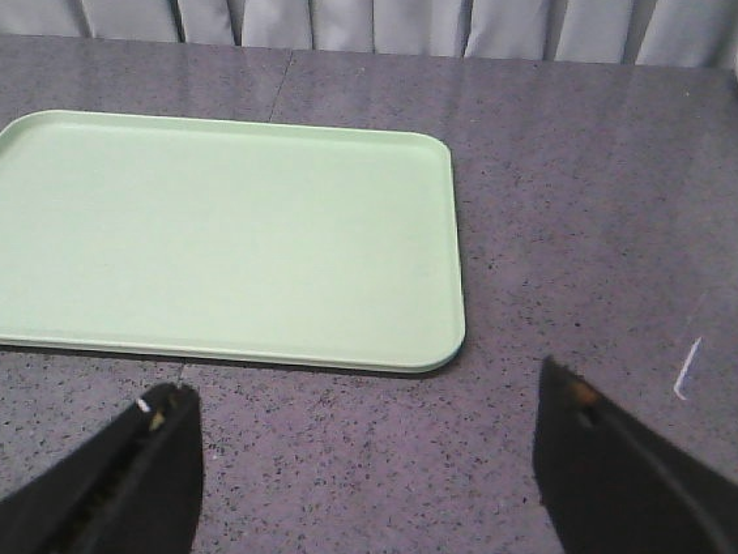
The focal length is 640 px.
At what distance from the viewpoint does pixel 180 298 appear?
1.332 feet

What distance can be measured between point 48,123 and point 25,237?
16.3cm

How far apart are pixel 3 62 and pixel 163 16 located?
6.85 inches

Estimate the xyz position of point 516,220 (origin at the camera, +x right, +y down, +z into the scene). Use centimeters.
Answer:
(11.1, -4.3, 48.8)

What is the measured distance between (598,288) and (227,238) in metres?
0.26

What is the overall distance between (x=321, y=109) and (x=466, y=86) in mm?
157

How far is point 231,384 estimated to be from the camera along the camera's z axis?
36.2cm

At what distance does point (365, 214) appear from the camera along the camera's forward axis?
0.48 m

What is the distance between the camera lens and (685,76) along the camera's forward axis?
0.69 metres

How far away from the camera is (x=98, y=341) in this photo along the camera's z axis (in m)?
0.37

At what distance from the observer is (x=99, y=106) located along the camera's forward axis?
0.60m

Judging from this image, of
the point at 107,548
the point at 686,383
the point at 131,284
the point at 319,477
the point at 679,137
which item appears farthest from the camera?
the point at 679,137

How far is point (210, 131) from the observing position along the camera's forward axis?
1.837 ft

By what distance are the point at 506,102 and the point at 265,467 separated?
0.45m

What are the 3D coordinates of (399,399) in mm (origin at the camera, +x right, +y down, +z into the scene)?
(17, 67, 360)

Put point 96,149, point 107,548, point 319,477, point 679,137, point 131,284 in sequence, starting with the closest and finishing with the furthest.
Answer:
point 107,548 → point 319,477 → point 131,284 → point 96,149 → point 679,137

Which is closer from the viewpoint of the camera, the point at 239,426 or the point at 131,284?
the point at 239,426

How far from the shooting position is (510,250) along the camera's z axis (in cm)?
46.0

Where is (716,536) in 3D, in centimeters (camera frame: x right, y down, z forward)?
(3.5, 2.6, 6.8)

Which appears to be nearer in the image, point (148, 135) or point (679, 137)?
point (148, 135)

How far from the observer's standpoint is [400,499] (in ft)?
1.04

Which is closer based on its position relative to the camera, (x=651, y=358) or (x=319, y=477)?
(x=319, y=477)

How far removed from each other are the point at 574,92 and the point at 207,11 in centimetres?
40.8
